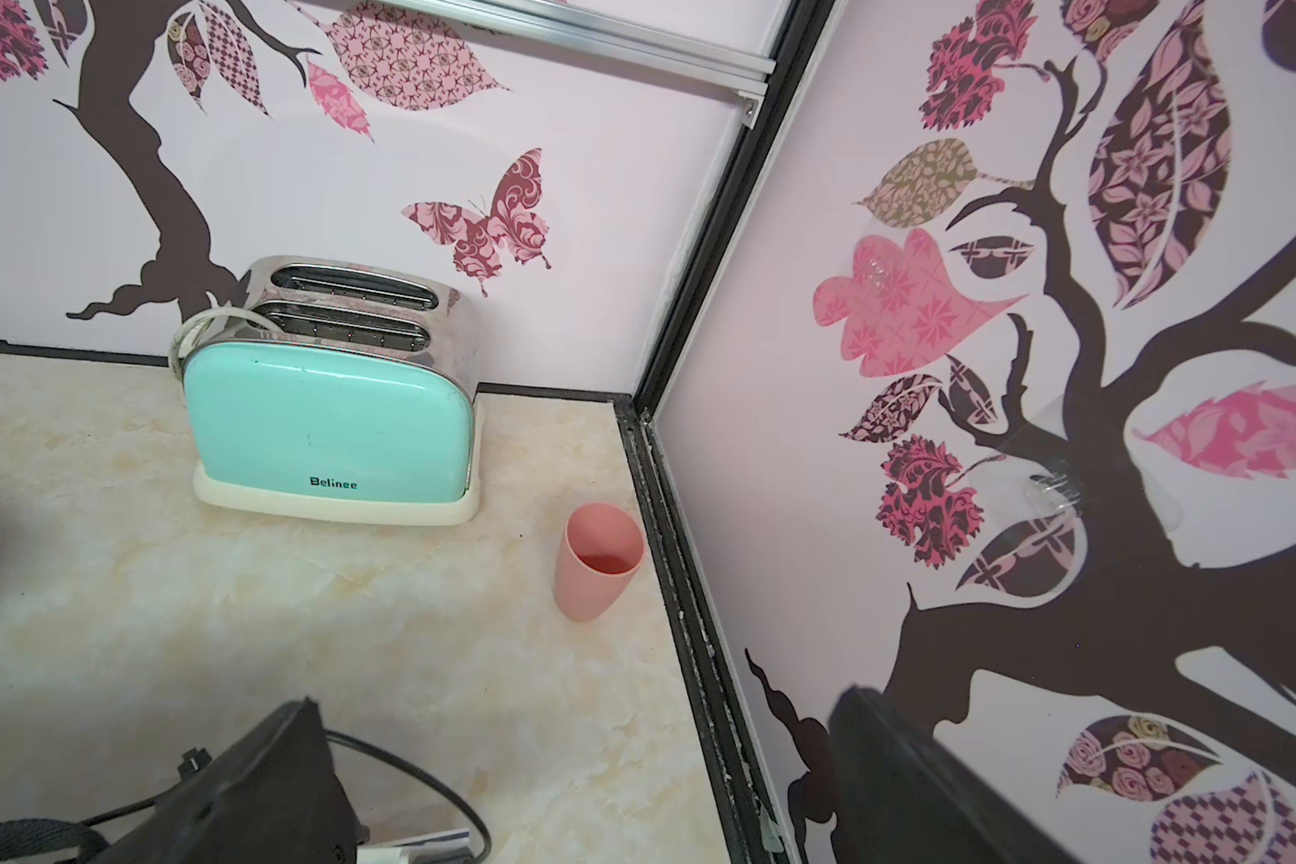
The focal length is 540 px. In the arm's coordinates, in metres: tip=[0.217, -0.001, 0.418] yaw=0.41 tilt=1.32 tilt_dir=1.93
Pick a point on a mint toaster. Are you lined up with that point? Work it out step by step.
Mint toaster: at (328, 386)
Going straight down, the gripper lands: below the image
Gap right in the image ≈ -0.175 m
Gap up in the image ≈ 0.322 m
Image right, in the arm's axes = (cos(yaw), sin(yaw)) = (cos(0.41), sin(0.41)) = (0.917, 0.399)
Image up, in the arm's axes = (-sin(yaw), cos(yaw)) = (-0.399, 0.917)
Move = gap right × image right + gap up × image up = -0.175 × (0.917, 0.399) + 0.322 × (-0.399, 0.917) = (-0.289, 0.225) m
New position = tip + move = (0.217, -0.001) + (-0.289, 0.225) = (-0.072, 0.224) m
Distance to move = √((-0.289)² + 0.225²) = 0.366 m
Lined up (within 0.02 m)? 0.366 ≥ 0.02, so no
